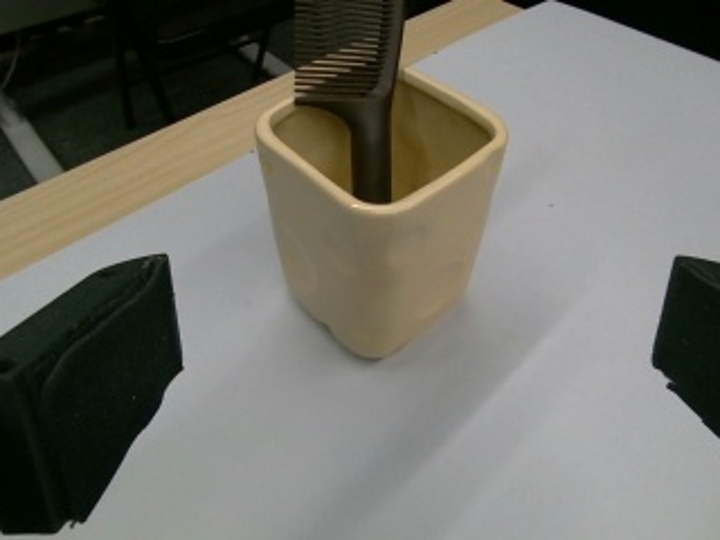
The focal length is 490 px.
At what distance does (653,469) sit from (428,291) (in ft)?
0.427

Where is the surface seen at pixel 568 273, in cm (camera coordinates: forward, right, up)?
(28.5, 12.4, -0.2)

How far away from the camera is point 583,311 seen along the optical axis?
0.268 meters

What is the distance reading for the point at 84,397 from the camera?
0.068 metres

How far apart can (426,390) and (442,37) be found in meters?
0.409

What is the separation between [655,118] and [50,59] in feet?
6.527

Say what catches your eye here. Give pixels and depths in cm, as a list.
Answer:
- dark comb (349, 68): 20.8 cm

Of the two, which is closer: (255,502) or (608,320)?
(255,502)

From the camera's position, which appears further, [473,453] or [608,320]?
[608,320]

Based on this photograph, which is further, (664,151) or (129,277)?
(664,151)

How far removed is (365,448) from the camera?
0.730ft

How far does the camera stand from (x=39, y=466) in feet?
0.199

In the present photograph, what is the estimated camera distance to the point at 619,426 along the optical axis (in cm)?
22.7

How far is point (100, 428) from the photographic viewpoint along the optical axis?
7.1 centimetres

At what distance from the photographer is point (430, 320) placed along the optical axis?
0.252 meters

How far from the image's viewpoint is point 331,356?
25.3 centimetres

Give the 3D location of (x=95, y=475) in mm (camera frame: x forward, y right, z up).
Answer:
(70, -37, -29)
